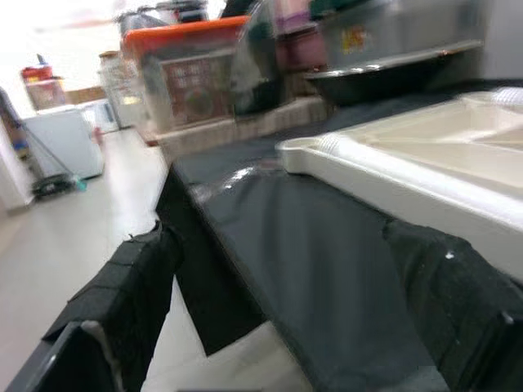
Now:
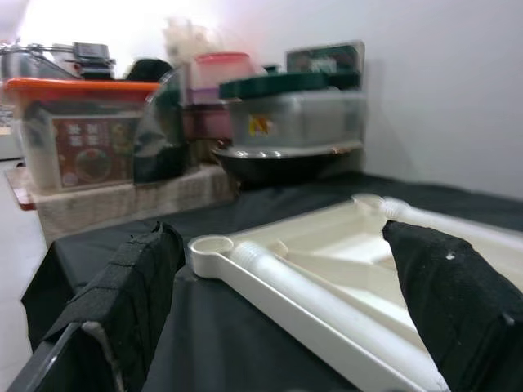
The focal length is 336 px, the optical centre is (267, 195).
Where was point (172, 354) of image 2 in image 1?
[261, 221]
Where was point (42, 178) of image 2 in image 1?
[160, 120]
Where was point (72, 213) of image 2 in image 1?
[186, 148]
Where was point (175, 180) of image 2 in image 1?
[272, 112]
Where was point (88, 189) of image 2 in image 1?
[197, 127]
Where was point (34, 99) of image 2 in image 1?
[146, 49]
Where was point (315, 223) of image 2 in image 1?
[410, 118]
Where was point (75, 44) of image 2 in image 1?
out of view
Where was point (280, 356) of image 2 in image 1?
[360, 220]
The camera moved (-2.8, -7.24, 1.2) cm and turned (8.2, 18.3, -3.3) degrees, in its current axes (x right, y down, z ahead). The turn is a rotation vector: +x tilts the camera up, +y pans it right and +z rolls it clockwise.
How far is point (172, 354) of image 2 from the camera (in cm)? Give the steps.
In image 1: (261, 221)
Lens distortion: small
Corrected for the turn = (261, 221) rotated by (-8.2, -18.3, 3.3) degrees = (144, 270)
Parallax in y = 270 - 354 = -84 px
Pixels from centre = 270 - 195 = 75 px
Depth = (focal length · move down - pixels from centre · move ahead) / parallax = (336 · (-7.24) - 75 · 1.2) / (-84) = (-2432.64 - 90) / (-84) = -2522.64 / (-84) = 30.0 cm
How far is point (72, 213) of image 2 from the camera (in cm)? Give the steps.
In image 1: (186, 148)
Lens distortion: small
Corrected for the turn = (186, 148) rotated by (-8.2, -18.3, 3.3) degrees = (62, 185)
Parallax in y = 185 - 213 = -28 px
Pixels from centre = 185 - 195 = -10 px
Depth = (focal length · move down - pixels from centre · move ahead) / parallax = (336 · (-7.24) - (-10) · 1.2) / (-28) = (-2432.64 - (-12)) / (-28) = -2420.64 / (-28) = 86.5 cm
